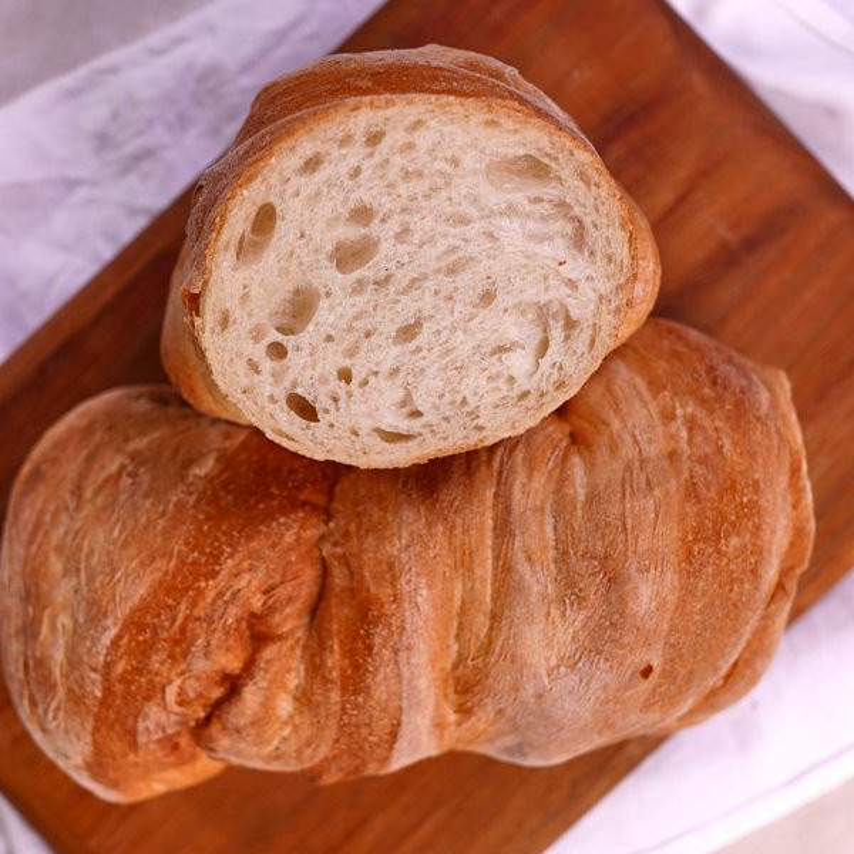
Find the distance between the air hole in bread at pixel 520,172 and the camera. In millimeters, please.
It's roughly 368 millimeters from the lens.

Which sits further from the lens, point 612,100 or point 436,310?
It would be point 612,100.

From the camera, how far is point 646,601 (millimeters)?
Roughly 398 millimeters.

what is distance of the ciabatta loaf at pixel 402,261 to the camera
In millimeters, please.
Looks like 368 millimeters.

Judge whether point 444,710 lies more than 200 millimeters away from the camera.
Yes.

